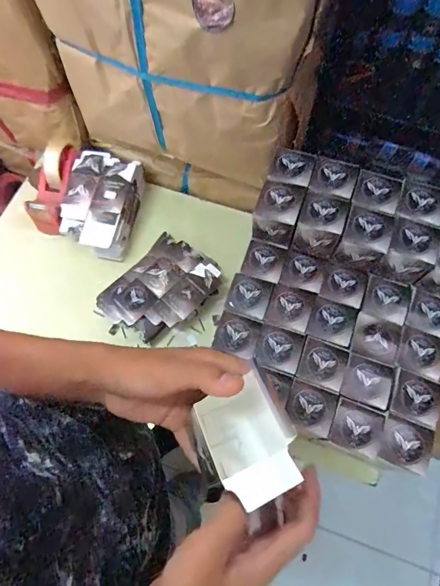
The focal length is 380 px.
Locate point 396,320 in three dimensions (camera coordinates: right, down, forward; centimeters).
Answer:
(24.5, 3.8, 52.5)

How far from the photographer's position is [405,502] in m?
1.227

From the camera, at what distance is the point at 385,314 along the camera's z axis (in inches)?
20.79

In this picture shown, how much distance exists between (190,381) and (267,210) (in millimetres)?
305

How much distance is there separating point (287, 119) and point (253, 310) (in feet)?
0.911

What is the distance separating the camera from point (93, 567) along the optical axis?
292 mm

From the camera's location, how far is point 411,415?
1.569 ft

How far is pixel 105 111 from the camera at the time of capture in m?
0.597

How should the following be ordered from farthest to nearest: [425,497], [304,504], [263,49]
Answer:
[425,497], [263,49], [304,504]

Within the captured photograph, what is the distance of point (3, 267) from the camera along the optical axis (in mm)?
736

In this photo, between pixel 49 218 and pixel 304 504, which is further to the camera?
pixel 49 218

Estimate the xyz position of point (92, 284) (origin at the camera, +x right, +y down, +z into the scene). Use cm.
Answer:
(-26.2, -1.8, 77.0)

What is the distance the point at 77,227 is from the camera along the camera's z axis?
0.688 meters

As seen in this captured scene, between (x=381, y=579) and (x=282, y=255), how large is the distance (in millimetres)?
1190

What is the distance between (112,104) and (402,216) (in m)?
0.454

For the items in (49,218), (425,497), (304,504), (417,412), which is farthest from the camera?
(425,497)

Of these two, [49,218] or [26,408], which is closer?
[26,408]

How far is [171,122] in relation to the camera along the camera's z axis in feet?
1.900

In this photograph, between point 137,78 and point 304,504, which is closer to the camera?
point 304,504

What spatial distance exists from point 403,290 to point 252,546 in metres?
0.399

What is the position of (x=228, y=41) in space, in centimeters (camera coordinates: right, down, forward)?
(0.9, -28.8, 42.5)

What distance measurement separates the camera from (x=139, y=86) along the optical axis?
532 millimetres

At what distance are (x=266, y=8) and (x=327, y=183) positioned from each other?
0.737 feet
